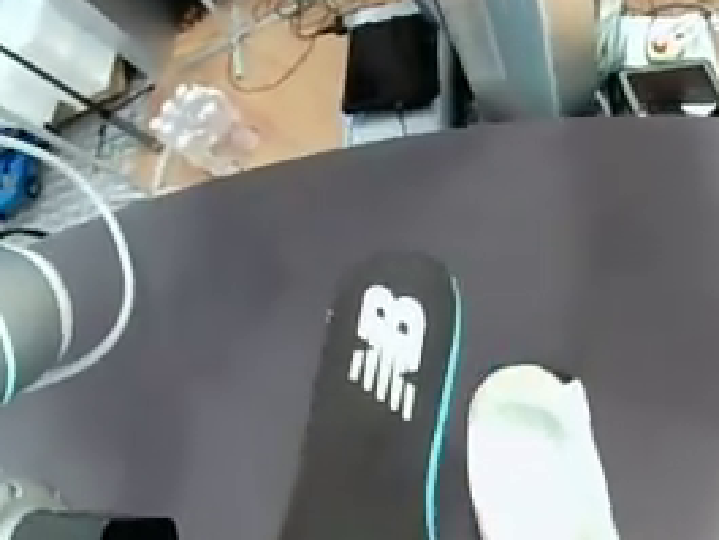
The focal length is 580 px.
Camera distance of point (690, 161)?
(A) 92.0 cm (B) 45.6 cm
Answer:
(B) 45.6 cm
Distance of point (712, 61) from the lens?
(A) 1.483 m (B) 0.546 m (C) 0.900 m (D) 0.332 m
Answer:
(C) 0.900 m
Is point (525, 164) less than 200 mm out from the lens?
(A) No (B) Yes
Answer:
(A) No
